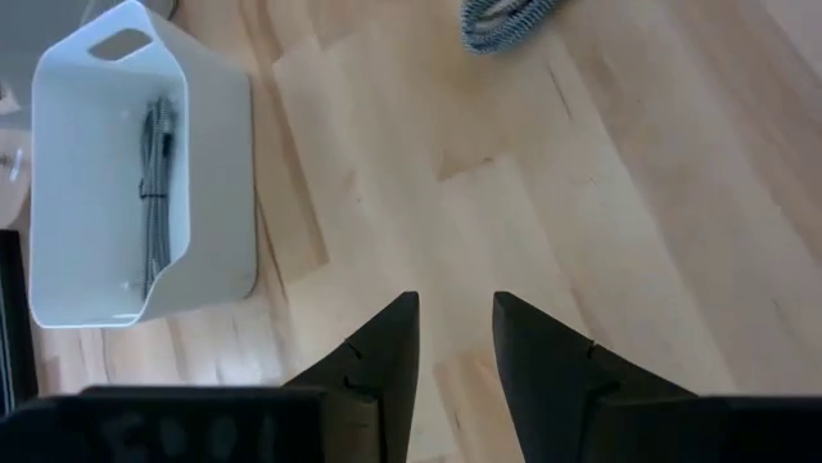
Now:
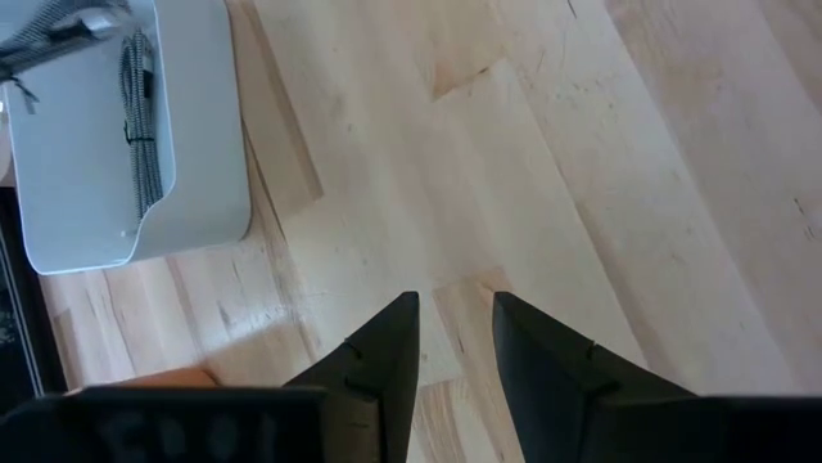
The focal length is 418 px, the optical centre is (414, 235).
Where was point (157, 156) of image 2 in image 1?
[168, 215]
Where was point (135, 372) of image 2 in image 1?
hidden
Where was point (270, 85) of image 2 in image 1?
[285, 155]
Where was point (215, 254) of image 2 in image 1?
[216, 311]
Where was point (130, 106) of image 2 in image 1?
[147, 164]
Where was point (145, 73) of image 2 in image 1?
[166, 135]
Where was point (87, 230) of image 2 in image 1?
[92, 283]
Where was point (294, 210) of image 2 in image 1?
[299, 274]
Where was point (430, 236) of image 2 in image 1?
[432, 309]
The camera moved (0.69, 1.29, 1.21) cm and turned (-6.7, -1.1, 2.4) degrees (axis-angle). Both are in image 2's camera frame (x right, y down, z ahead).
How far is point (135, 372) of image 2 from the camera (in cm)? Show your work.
Same point in image 1: hidden, so can't triangulate
Depth ≈ 37.6 cm
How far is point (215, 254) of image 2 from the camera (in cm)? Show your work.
Same point in image 1: (216, 311)
Lens distortion: small
Without the rotation = (216, 311) rotated by (6.7, 1.1, -2.4) degrees = (231, 269)
Parallax in x = 231 − 215 = 16 px
Pixels from centre = 231 − 414 = -183 px
Depth = (focal length × move right − pixels from centre × move ahead) / parallax = (418 × 0.69 − (-183) × 1.21) / 16 = (288.42 − (-221.43)) / 16 = 509.85 / 16 = 31.9 cm
